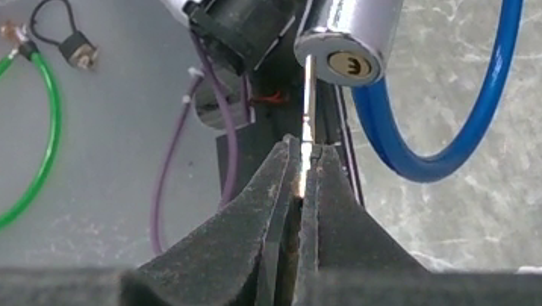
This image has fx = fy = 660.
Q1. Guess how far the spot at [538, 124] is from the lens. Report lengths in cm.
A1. Roughly 53.0cm from the viewpoint.

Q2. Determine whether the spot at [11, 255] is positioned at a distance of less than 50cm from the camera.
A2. no

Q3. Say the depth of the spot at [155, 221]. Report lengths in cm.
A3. Looks like 66.4cm.

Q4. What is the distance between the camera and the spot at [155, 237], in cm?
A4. Maybe 65.6cm.

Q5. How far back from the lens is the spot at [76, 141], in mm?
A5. The spot at [76, 141] sits about 753mm away.

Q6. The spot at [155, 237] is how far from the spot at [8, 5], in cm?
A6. About 44.9cm apart.

